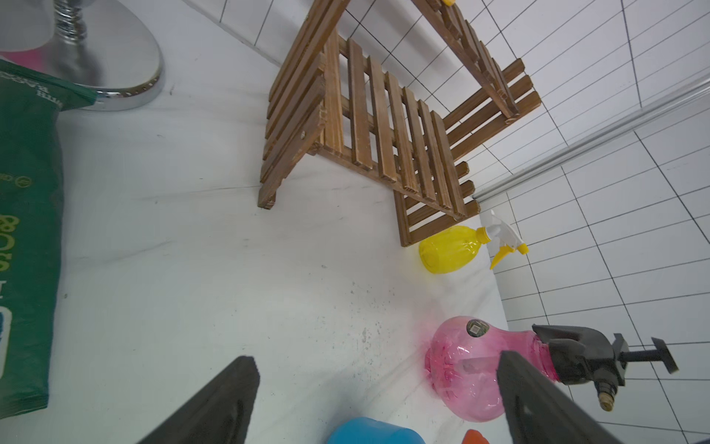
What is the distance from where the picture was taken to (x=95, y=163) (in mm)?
236

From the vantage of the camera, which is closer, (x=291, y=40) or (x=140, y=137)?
(x=140, y=137)

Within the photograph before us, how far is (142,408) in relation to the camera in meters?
0.203

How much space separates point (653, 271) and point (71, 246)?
958 mm

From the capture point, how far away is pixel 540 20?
449 mm

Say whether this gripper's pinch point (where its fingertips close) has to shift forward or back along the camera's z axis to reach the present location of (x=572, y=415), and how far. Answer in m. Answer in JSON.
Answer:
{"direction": "back", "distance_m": 0.032}

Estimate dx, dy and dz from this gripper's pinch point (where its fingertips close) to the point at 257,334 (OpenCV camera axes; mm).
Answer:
(-123, 67, 185)

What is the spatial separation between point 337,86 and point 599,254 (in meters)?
0.738

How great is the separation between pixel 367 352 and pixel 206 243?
0.258 m

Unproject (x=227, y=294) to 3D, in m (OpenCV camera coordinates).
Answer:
(-0.153, 0.073, 0.272)

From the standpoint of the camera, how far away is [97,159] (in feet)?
0.783

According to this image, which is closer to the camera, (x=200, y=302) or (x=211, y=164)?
(x=200, y=302)

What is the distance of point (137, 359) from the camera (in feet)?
0.691

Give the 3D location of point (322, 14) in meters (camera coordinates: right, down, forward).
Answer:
(-0.049, -0.217, 0.277)

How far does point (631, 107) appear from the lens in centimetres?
62.1

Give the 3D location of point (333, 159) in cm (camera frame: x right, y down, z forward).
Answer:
(-3.4, -6.2, 25.7)

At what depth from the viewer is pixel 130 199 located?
245 millimetres

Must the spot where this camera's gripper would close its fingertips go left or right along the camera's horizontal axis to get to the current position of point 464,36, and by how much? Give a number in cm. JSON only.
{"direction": "right", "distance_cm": 11.2}

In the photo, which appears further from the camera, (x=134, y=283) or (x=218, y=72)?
(x=218, y=72)

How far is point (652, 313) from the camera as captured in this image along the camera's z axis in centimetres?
54.2

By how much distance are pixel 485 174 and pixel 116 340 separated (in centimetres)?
89.0

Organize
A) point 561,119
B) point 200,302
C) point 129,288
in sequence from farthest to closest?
point 561,119 > point 200,302 > point 129,288

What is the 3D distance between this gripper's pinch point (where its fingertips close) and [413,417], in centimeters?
38.0

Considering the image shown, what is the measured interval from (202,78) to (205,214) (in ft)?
0.623

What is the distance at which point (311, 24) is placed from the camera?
301mm

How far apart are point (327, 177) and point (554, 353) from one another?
404 millimetres

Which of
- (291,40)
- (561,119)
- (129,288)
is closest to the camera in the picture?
(129,288)
